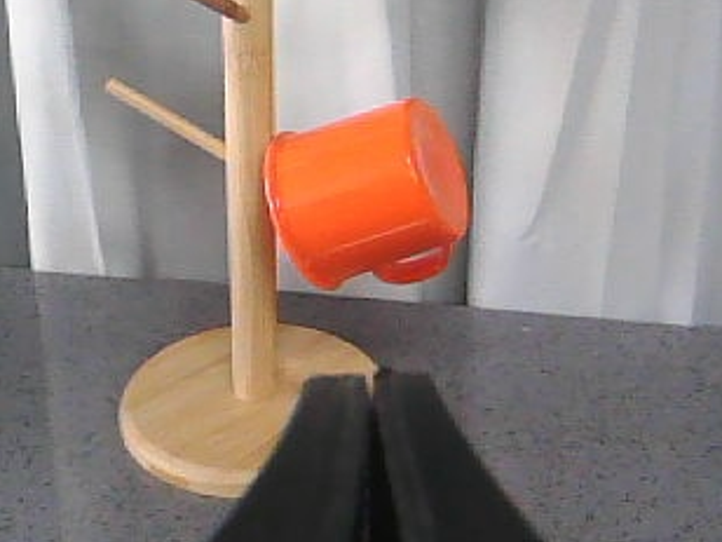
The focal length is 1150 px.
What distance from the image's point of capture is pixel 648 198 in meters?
0.630

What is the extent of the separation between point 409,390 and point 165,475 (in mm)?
445

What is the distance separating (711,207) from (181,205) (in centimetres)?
31.1

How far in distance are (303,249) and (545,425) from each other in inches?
6.43

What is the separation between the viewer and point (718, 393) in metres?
0.601

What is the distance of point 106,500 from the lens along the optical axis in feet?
1.723

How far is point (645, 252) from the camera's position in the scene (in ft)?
2.126

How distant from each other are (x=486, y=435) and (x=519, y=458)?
2.2 centimetres

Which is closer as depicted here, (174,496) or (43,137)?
(174,496)

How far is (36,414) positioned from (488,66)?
0.295 meters

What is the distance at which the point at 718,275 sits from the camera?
2.163 feet

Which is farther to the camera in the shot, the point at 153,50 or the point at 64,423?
the point at 153,50

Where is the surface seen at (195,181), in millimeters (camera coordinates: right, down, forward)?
(-100, -54, 698)

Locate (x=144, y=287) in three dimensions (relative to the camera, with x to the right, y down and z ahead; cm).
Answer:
(-13.0, 1.0, 69.5)

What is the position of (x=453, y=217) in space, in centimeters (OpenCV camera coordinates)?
(4.0, -2.3, 50.1)

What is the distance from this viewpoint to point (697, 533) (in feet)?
1.671

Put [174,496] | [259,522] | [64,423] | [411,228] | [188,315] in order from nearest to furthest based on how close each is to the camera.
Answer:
[259,522] → [411,228] → [174,496] → [64,423] → [188,315]

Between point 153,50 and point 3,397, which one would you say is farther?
point 153,50

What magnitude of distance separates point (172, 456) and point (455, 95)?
0.838 ft

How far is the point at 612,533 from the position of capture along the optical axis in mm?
509

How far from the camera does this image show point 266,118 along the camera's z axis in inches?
20.19

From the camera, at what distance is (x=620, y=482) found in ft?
1.767

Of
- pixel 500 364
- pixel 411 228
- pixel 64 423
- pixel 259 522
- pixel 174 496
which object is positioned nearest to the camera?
pixel 259 522
